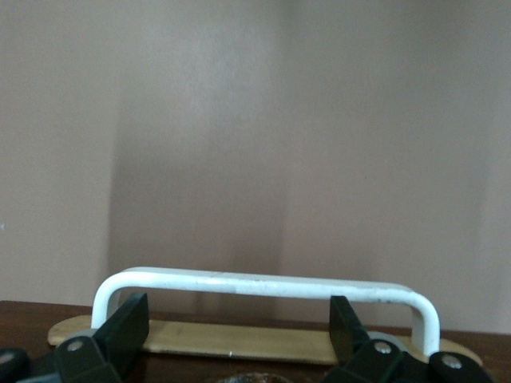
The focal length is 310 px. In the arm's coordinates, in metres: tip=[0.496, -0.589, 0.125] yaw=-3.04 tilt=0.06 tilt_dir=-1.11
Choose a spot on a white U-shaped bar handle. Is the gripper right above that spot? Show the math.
White U-shaped bar handle: pixel (264, 283)
Spot straight below the gripper: (250, 254)
Error right in the image ≈ 0.014 m
Error up in the image ≈ 0.020 m, ignoring height (the point only appears below the landing spot because of the viewpoint)
Image right, in the arm's axes = (cos(yaw), sin(yaw)) = (cos(-3.04), sin(-3.04)) = (-0.995, -0.101)
Image up, in the arm's axes = (-sin(yaw), cos(yaw)) = (0.101, -0.995)
Move = error right × image right + error up × image up = 0.014 × (-0.995, -0.101) + 0.020 × (0.101, -0.995) = (-0.012, -0.021) m
New position = tip + move = (0.496, -0.589) + (-0.012, -0.021) = (0.484, -0.610) m
Length of the move = √((-0.012)² + (-0.021)²) = 0.024 m
Lined up (within 0.02 m)? 0.024 ≥ 0.02, so no
